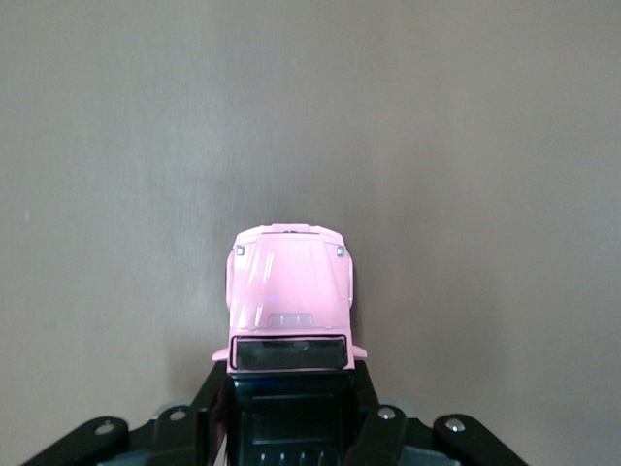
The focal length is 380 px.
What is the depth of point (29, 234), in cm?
16.5
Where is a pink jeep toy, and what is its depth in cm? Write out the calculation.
Position in the image: (289, 272)
Endpoints: (285, 224), (289, 370)
Size in the image = sqrt((289 - 285)**2 + (370 - 224)**2) = 146 px
Real size ~ 5.5 cm
Depth = focal length * real size / size in the image = 380 * 5.5 / 146 = 14.3 cm
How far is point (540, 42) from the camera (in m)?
0.18
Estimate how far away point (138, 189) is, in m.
0.17
